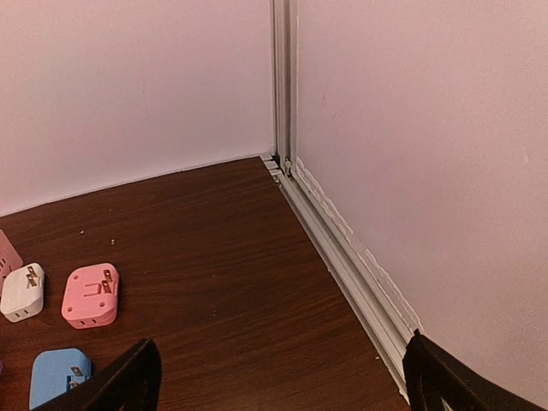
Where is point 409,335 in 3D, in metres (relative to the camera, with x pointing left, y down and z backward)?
(-0.108, 0.109, -0.207)

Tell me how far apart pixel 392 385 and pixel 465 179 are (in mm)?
155

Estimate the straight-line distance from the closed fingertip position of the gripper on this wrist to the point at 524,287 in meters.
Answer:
0.14

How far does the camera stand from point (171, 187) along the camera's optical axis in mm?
390

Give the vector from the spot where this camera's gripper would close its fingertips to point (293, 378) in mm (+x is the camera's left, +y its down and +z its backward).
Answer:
(-9, 73, -93)

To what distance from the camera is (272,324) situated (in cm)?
22.4

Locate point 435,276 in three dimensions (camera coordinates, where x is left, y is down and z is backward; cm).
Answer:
(-12.6, 5.8, -20.5)

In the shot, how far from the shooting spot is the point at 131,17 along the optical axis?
0.30 metres

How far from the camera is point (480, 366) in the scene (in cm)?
15.2

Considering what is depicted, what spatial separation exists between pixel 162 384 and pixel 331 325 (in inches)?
5.62

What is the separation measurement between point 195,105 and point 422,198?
0.33m

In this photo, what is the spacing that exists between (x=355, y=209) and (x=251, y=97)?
0.23m

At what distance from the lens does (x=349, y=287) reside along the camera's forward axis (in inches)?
10.35

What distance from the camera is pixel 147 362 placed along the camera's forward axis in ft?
0.27

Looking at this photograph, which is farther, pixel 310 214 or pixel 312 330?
pixel 310 214

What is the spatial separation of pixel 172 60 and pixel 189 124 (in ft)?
0.34

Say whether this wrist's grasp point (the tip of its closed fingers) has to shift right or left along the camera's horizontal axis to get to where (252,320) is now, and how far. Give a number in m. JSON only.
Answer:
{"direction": "left", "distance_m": 0.023}

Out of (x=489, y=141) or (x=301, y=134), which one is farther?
(x=301, y=134)

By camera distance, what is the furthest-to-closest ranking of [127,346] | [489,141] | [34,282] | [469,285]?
[34,282] → [127,346] → [469,285] → [489,141]

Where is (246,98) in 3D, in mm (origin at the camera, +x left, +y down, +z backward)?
(49, -160, -420)

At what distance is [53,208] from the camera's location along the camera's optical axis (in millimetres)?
354

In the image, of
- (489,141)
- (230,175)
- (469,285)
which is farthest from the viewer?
(230,175)

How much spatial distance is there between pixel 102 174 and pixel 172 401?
36.5 cm

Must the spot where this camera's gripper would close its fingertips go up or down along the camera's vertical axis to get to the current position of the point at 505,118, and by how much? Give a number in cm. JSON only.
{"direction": "up", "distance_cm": 10.1}

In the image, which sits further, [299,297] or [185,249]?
[185,249]

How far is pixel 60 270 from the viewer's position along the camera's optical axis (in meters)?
0.26

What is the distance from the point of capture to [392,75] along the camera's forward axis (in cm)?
20.9
